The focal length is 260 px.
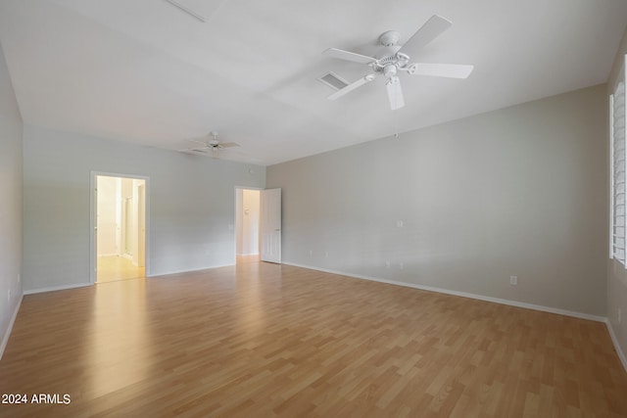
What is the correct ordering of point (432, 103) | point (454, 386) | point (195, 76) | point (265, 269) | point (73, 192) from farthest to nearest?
point (265, 269)
point (73, 192)
point (432, 103)
point (195, 76)
point (454, 386)

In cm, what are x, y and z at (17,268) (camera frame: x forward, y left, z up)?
(361, 403, -81)

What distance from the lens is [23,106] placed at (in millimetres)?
3695

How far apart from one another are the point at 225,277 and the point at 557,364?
5234 millimetres

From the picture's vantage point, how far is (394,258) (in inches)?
205

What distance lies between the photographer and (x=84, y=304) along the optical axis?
3871 mm

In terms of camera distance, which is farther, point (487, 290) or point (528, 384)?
point (487, 290)

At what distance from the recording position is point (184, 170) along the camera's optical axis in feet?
20.8

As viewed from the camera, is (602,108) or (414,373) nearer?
(414,373)

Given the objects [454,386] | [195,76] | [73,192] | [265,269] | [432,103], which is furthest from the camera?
[265,269]

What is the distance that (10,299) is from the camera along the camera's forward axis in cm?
303

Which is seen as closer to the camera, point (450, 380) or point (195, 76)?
point (450, 380)

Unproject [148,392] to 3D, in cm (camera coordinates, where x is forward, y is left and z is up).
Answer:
(192, 120, -133)

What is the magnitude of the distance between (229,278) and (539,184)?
18.2 ft

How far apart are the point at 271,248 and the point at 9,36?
6088 mm

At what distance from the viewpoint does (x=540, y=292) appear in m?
3.66

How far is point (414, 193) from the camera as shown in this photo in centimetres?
494

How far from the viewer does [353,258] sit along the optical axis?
589 centimetres

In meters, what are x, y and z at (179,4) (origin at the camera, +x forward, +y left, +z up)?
(1.94, 0.98, 1.50)

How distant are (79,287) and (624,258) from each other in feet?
24.2

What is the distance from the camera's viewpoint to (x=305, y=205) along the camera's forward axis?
6.98m

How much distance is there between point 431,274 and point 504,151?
2283 millimetres

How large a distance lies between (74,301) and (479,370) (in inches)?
211
